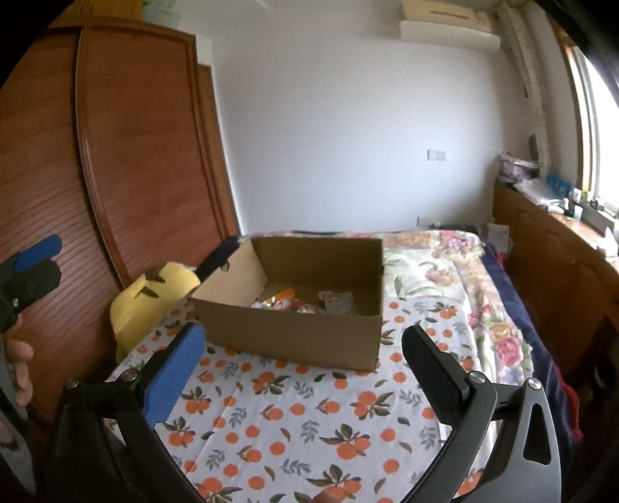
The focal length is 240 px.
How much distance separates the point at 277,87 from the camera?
5.619 ft

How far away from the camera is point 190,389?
329 millimetres

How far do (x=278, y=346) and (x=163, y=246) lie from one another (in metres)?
0.834

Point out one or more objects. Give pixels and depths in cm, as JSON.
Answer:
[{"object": "packets", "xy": [286, 303], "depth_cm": 49.3}]

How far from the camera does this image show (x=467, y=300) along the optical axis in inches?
29.91

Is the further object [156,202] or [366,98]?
[366,98]

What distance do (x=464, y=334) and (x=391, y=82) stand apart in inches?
76.44

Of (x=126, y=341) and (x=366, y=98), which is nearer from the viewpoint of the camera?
(x=126, y=341)

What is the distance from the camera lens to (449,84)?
1289mm

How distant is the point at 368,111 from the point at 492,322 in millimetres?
1753

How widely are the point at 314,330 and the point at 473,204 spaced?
7.004ft

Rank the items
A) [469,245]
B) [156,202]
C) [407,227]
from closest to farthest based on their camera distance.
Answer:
[156,202] → [469,245] → [407,227]

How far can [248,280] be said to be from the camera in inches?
20.60

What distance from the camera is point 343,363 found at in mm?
341

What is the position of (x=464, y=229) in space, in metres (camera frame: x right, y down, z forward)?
(1.449, -0.244, 1.776)

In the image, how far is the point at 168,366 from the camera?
72 mm

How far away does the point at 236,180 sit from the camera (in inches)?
89.83

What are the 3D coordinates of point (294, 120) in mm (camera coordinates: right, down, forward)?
(-81, -1190, 1838)
